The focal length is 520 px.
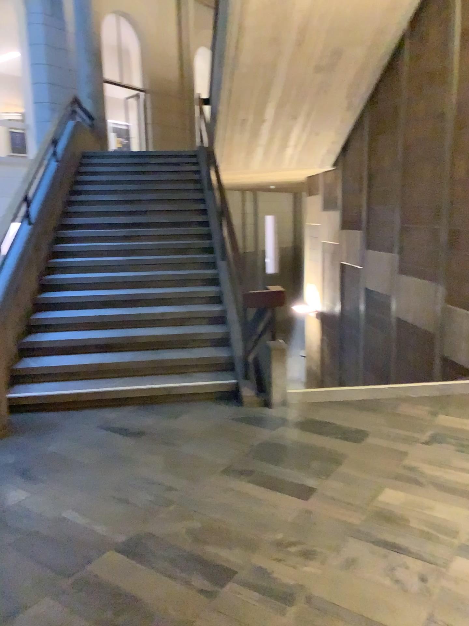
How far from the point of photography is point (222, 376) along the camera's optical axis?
457cm

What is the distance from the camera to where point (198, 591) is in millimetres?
2152

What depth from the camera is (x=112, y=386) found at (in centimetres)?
436

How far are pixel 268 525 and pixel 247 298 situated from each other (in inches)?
77.3

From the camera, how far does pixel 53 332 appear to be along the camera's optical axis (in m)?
4.91

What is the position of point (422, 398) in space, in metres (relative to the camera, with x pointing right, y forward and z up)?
(1.55, 4.27, -0.76)

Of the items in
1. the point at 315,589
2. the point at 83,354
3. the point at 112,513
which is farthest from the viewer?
the point at 83,354

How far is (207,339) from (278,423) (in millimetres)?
1361

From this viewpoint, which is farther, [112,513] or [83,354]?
[83,354]

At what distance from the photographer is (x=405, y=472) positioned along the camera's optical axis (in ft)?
10.0

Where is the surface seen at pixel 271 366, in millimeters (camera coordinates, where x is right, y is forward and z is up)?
(303, 4184, -488)

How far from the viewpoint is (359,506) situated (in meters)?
2.71

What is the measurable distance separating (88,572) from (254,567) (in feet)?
2.38

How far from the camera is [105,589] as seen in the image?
2166 millimetres

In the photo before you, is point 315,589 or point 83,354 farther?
point 83,354

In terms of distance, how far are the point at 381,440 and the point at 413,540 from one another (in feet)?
3.60

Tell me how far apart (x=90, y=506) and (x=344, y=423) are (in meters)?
1.89

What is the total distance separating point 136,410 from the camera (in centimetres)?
416

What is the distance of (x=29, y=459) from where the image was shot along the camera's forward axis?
11.0 feet

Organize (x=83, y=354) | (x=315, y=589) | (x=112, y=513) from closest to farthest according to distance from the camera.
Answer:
1. (x=315, y=589)
2. (x=112, y=513)
3. (x=83, y=354)

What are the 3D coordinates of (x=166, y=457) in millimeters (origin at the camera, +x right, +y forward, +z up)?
(-433, 3340, -970)

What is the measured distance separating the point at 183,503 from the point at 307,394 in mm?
1947
